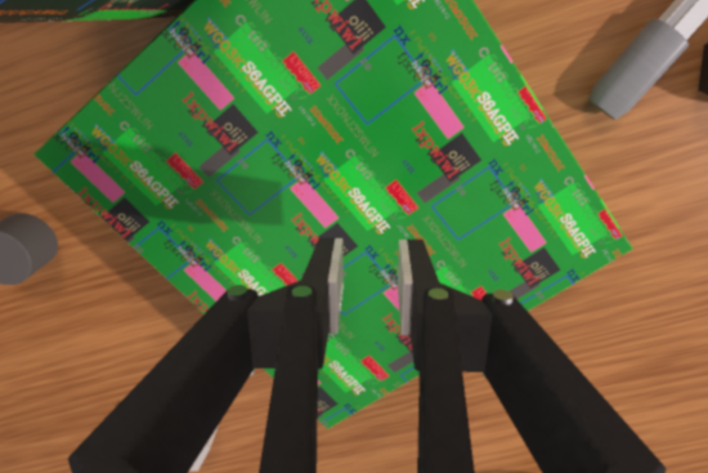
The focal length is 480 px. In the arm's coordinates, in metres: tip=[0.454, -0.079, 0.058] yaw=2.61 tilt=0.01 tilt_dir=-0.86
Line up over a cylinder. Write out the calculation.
Cylinder: pixel (13, 249)
Spot straight below the gripper: (372, 222)
Error right in the picture ≈ -0.160 m
Error up in the picture ≈ -0.028 m
Picture right, in the arm's axes = (cos(yaw), sin(yaw)) = (cos(2.61), sin(2.61)) = (-0.862, 0.507)
Picture up, in the arm's axes = (-sin(yaw), cos(yaw)) = (-0.507, -0.862)
Move = error right · picture right + error up · picture up = -0.160 · (-0.862, 0.507) + (-0.028) · (-0.507, -0.862) = (0.152, -0.057) m
New position = tip + move = (0.454, -0.079) + (0.152, -0.057) = (0.606, -0.136) m
Distance to move = √(0.152² + (-0.057)²) = 0.162 m
Already lined up (within 0.02 m)? 0.162 ≥ 0.02, so no
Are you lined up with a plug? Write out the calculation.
Plug: pixel (650, 54)
Spot straight below the gripper: (372, 222)
Error right in the picture ≈ 0.107 m
Error up in the picture ≈ 0.058 m
Picture right, in the arm's axes = (cos(yaw), sin(yaw)) = (cos(2.61), sin(2.61)) = (-0.862, 0.507)
Picture up, in the arm's axes = (-sin(yaw), cos(yaw)) = (-0.507, -0.862)
Move = error right · picture right + error up · picture up = 0.107 · (-0.862, 0.507) + 0.058 · (-0.507, -0.862) = (-0.122, 0.004) m
New position = tip + move = (0.454, -0.079) + (-0.122, 0.004) = (0.332, -0.075) m
Distance to move = √((-0.122)² + 0.004²) = 0.122 m
Lined up (within 0.02 m)? 0.122 ≥ 0.02, so no
